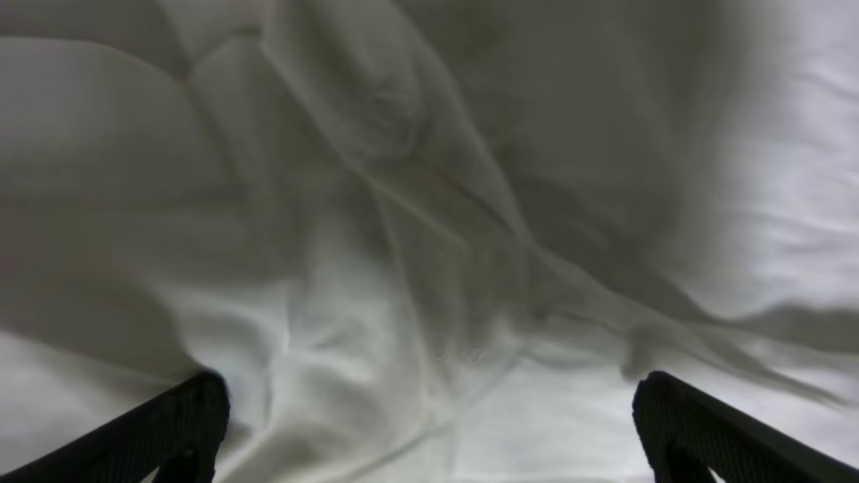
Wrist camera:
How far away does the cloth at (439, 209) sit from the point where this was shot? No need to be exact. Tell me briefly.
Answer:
Around 8 centimetres.
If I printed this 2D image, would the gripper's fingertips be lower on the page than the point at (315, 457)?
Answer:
No.
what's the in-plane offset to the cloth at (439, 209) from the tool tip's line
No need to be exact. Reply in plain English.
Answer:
0 centimetres right and 4 centimetres up to line up with the cloth at (439, 209).
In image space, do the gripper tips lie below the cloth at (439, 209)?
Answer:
Yes.
